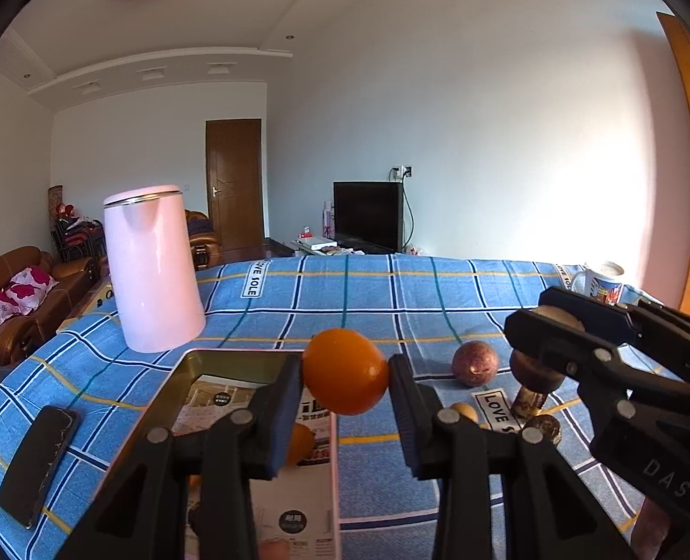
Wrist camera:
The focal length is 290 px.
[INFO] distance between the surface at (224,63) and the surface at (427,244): 3.6 metres
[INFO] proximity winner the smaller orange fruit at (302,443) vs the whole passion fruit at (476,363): the smaller orange fruit
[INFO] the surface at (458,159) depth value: 1.4 metres
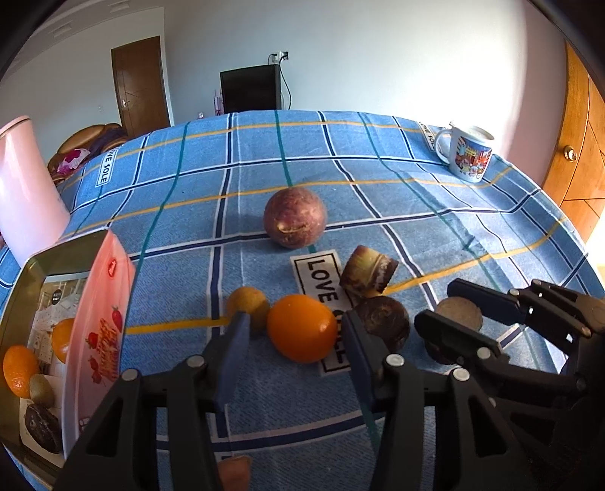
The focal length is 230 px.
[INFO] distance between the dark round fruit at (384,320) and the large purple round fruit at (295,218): 0.1 metres
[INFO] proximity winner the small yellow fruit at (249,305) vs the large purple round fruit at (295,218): the small yellow fruit
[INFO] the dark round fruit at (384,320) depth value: 0.1 metres
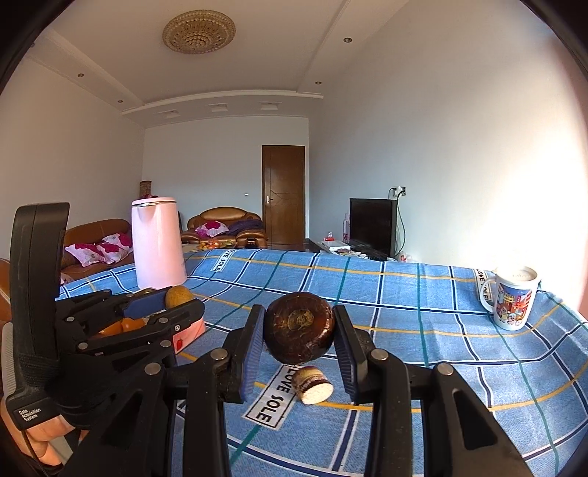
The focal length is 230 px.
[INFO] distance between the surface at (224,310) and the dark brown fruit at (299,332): 0.3 metres
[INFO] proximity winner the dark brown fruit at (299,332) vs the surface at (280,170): the dark brown fruit at (299,332)
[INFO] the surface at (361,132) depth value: 2.2 metres
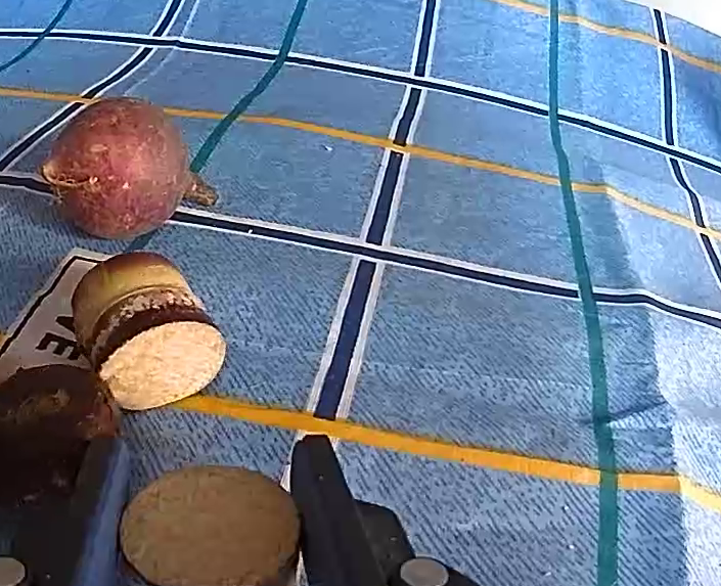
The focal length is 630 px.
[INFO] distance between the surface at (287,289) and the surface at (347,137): 0.1 metres
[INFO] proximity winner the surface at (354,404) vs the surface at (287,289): the surface at (354,404)
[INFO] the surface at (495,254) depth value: 0.2 metres
